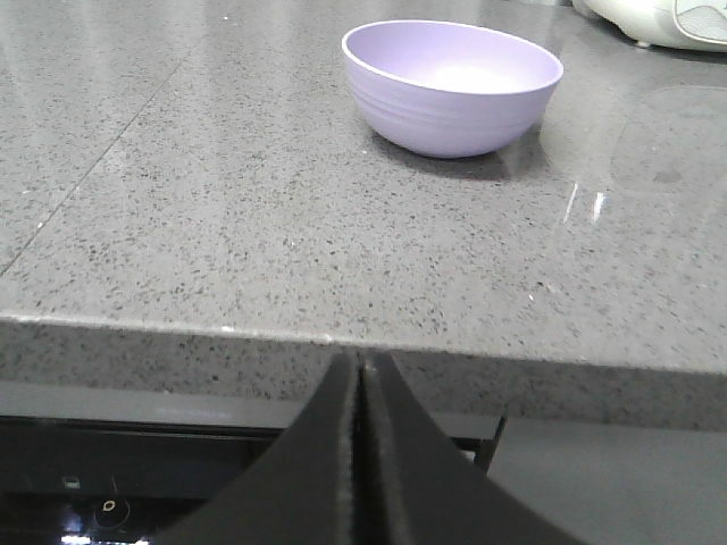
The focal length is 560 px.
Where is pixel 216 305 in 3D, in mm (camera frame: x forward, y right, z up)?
(233, -61, -21)

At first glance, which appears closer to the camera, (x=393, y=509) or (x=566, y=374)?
(x=393, y=509)

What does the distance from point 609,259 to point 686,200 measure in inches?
3.85

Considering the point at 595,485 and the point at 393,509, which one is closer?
the point at 393,509

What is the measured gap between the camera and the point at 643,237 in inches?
11.99

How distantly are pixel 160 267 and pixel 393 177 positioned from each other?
0.482ft

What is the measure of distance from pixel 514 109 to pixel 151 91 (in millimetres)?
257

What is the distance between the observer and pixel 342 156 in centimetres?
35.1

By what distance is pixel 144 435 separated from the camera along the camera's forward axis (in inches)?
11.45

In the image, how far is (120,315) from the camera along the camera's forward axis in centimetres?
22.5

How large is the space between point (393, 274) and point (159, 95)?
9.67 inches

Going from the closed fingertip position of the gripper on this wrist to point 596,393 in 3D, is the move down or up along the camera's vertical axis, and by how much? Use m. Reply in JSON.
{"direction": "down", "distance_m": 0.029}

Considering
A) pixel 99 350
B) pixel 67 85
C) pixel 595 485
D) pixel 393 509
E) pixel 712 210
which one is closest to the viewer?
pixel 393 509

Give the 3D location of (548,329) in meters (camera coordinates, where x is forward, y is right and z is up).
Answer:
(0.240, 0.079, -0.032)

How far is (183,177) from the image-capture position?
12.35 inches

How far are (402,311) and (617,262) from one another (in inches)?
4.75

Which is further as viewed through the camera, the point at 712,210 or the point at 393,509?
the point at 712,210

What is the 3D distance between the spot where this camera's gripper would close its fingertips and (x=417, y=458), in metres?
0.044

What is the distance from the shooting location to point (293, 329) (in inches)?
8.93

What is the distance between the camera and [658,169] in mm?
375

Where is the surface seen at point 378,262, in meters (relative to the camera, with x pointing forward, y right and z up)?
(0.267, 0.007, -0.004)

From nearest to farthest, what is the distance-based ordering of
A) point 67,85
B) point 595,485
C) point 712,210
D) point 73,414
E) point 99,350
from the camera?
point 99,350, point 73,414, point 595,485, point 712,210, point 67,85

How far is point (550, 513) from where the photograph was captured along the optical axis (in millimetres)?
333

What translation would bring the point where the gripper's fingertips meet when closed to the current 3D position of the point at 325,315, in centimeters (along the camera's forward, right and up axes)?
(11.5, -1.6, 0.5)

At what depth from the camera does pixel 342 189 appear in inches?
12.58

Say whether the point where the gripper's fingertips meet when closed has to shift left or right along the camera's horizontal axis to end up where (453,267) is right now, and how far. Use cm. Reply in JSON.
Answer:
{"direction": "right", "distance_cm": 4.3}

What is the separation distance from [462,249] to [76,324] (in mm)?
176
